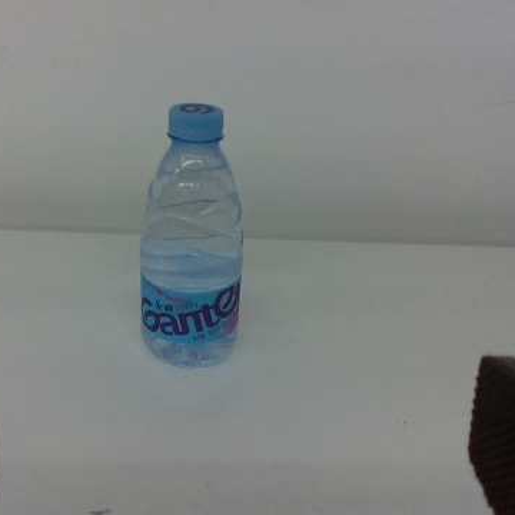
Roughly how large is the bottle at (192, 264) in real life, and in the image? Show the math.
True size: about 16.8 cm
Endpoints: (192, 103), (192, 366)
Size in pixels = 366 - 103 = 263 px
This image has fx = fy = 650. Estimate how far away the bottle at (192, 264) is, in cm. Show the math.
Depth = focal length * true size / size in pixels = 650 * 16.8 / 263 = 41.5 cm
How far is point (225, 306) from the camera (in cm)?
40.9
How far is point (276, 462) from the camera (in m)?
0.37
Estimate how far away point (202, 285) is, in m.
0.40
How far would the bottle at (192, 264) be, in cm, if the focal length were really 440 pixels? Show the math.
Depth = focal length * true size / size in pixels = 440 * 16.8 / 263 = 28.1 cm
